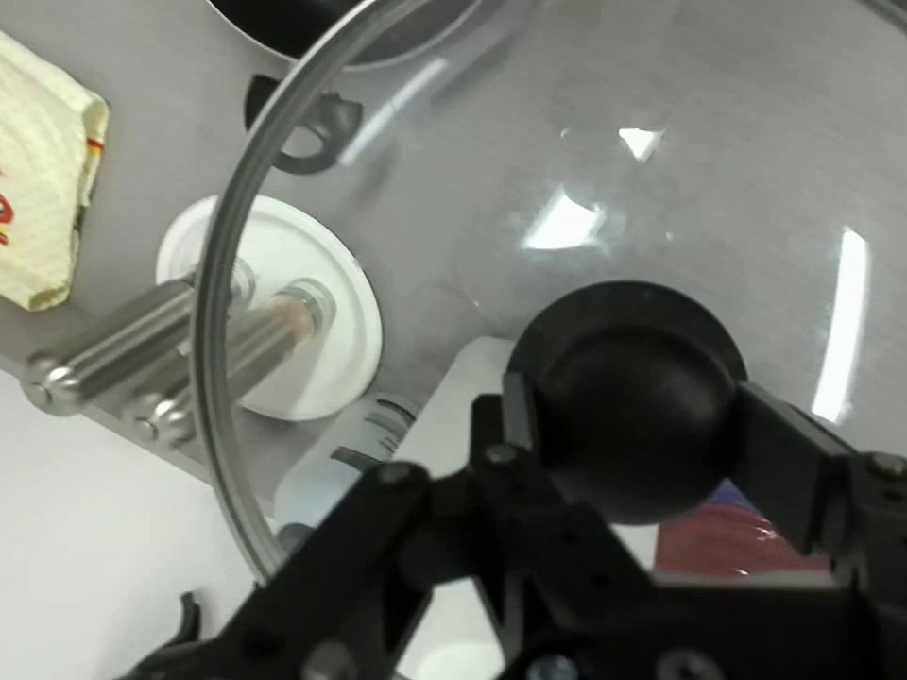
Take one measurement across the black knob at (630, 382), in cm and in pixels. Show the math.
Physical span ≈ 6.0 cm
Endpoints: (603, 283), (668, 520)
Apparent span = √((668 - 603)² + (520 - 283)²) = 246 px
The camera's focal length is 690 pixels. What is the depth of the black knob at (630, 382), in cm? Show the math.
Distance from the camera = focal length · physical span / apparent span = 690 · 6.0 / 246 = 16.8 cm
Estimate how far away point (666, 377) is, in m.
0.154
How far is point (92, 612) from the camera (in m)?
0.737
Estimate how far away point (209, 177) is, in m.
0.629
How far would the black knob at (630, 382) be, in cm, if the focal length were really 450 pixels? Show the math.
Distance from the camera = focal length · physical span / apparent span = 450 · 6.0 / 246 = 11.0 cm
